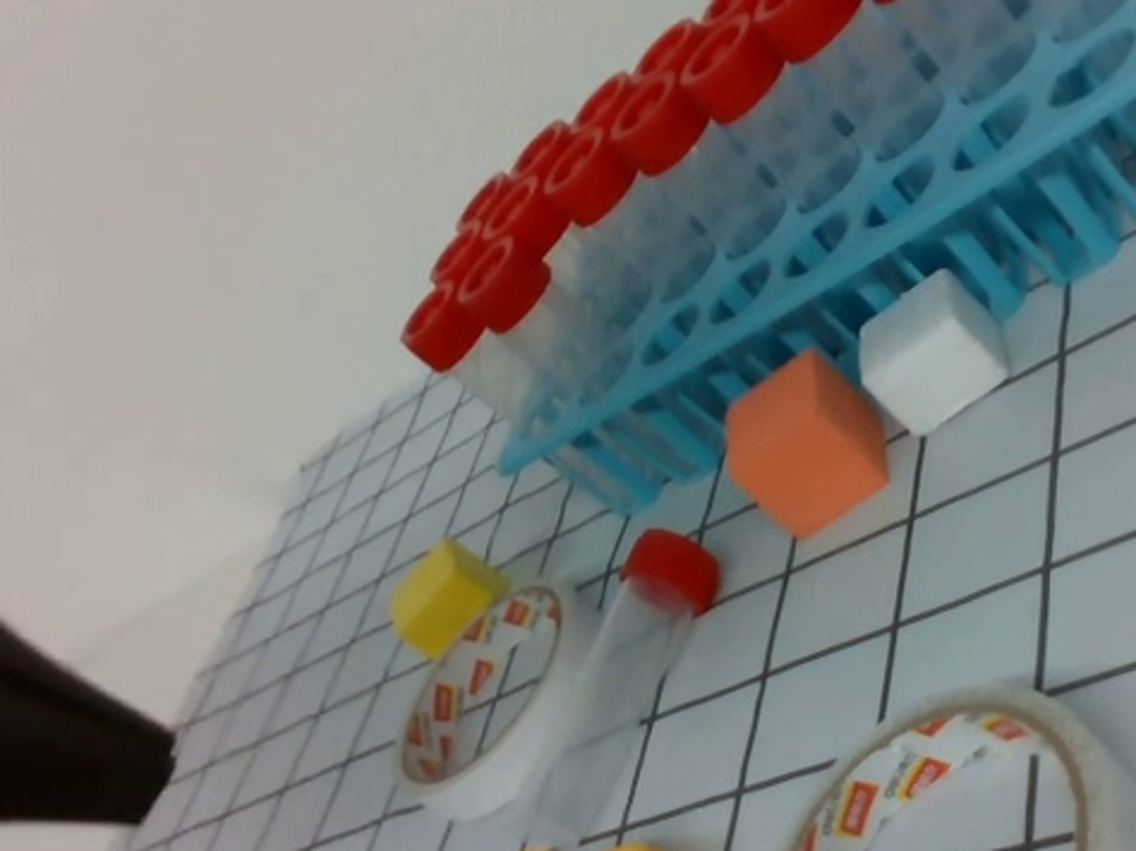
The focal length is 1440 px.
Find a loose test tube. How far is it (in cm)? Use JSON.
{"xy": [619, 660], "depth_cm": 46.7}
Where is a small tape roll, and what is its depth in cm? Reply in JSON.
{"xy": [482, 708], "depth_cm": 52.3}
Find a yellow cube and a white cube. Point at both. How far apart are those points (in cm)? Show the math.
Yellow cube: pixel (449, 598), depth ≈ 52.9 cm
White cube: pixel (938, 355), depth ≈ 40.7 cm
Offset across the image ≈ 17.6 cm
Depth offset = 52.9 - 40.7 = 12.2 cm
Total distance = sqrt(offset across the image^2 + depth offset^2) = sqrt(17.6^2 + 12.2^2) = 21.4 cm
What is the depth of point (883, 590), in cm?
39.9
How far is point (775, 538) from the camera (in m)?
0.452
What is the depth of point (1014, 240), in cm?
41.4
